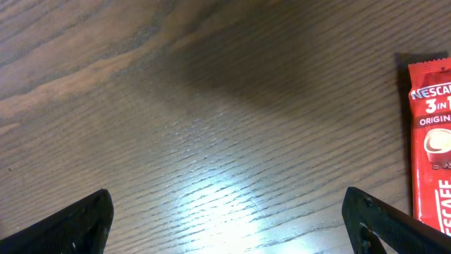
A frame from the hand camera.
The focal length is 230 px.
The forward distance from the fingertips along the gripper's axis to the packet is 2.5 inches.
